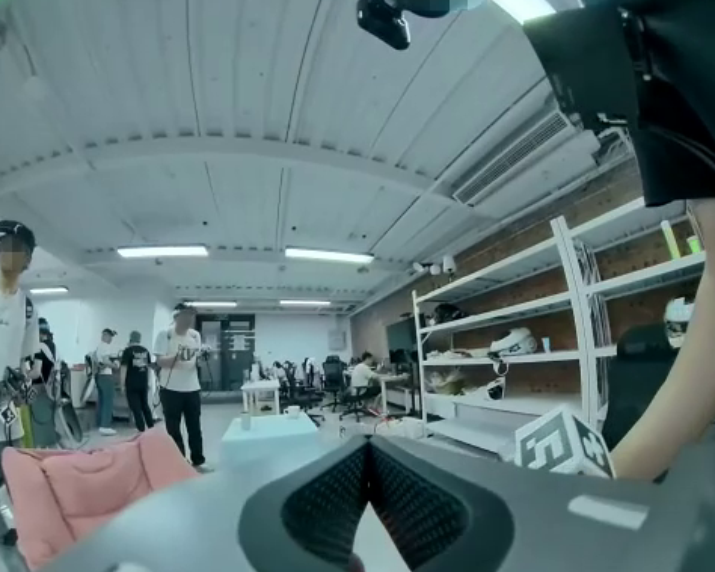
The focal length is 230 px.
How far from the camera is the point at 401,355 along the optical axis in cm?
392.3

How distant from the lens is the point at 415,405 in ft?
12.802

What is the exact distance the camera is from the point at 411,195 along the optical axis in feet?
8.787

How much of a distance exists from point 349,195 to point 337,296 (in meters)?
3.273

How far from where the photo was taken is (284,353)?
5.297 meters

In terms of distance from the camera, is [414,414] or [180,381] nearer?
[180,381]

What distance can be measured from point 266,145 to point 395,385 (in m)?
4.161

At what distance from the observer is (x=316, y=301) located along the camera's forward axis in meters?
5.478

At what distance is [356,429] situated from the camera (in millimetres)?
2001

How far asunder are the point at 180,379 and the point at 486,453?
3.302 meters

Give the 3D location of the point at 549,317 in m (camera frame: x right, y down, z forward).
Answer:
(2.051, 0.266, 1.977)

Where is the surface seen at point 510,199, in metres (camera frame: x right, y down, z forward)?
(1.633, -0.990, 2.179)

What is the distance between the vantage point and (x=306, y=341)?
5.531m

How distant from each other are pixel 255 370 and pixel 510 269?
183.82 inches

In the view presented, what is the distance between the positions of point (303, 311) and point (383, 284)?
2129 mm

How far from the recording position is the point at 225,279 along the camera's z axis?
4.751 metres

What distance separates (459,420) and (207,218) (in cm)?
449.0

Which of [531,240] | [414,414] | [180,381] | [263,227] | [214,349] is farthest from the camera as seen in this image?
[214,349]

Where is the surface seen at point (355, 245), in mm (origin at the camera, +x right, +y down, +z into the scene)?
(-39, -678, 3812)

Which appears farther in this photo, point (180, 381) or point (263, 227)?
point (263, 227)

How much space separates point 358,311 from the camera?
626.9cm

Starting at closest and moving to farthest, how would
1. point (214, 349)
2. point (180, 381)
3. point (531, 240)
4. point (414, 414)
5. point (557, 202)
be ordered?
point (180, 381) < point (557, 202) < point (531, 240) < point (414, 414) < point (214, 349)

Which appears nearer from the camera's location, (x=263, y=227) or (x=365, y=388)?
(x=263, y=227)
